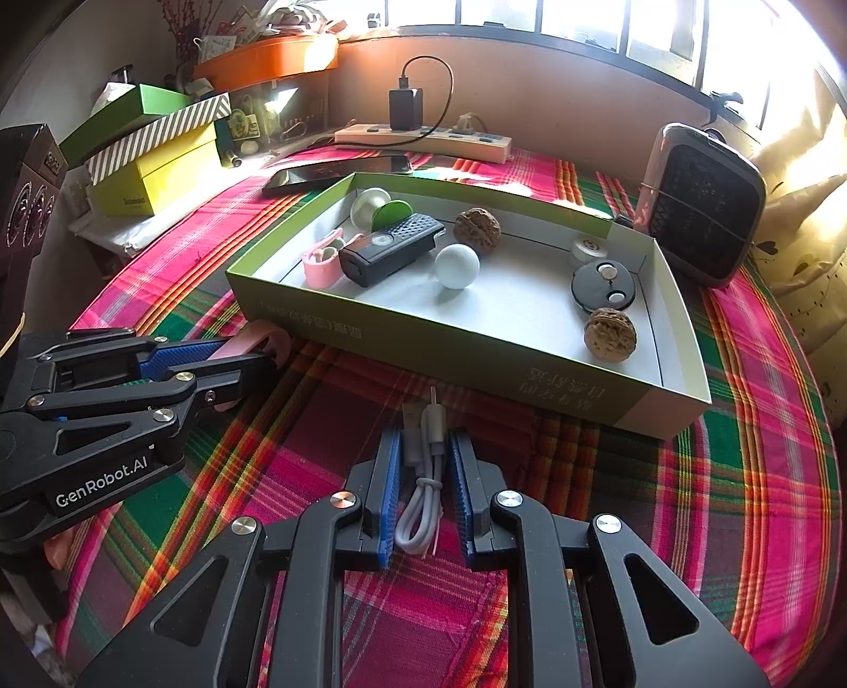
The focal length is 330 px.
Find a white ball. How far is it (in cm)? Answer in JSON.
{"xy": [457, 263], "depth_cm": 17.5}
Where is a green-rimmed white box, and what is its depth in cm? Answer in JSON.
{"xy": [513, 302], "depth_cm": 18.2}
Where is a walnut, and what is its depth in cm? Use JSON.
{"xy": [477, 228], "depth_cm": 19.4}
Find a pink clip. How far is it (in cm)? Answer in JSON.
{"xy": [322, 266], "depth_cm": 17.5}
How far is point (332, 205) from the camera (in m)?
0.218
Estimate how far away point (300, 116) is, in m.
0.457
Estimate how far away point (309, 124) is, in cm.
48.6
